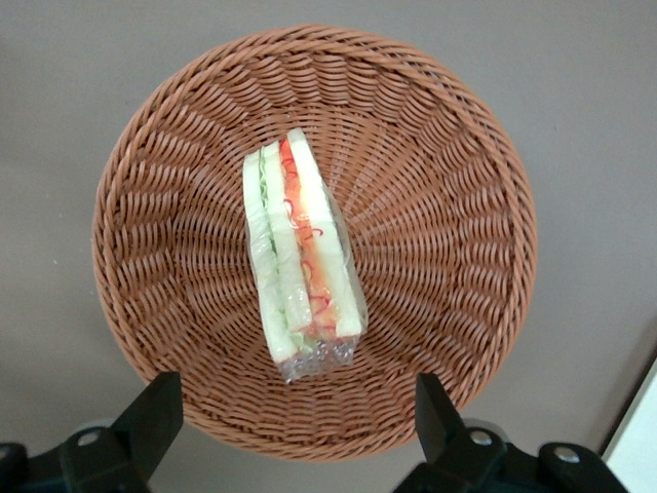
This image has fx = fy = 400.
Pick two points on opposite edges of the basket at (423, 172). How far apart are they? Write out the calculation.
True span ≈ 28.9 cm
Edges: (155, 90), (475, 395)
Apparent span = √((475 − 155)² + (395 − 90)²) = 442 px
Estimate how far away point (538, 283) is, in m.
0.32
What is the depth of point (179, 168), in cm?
28.5
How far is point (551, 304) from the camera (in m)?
0.33
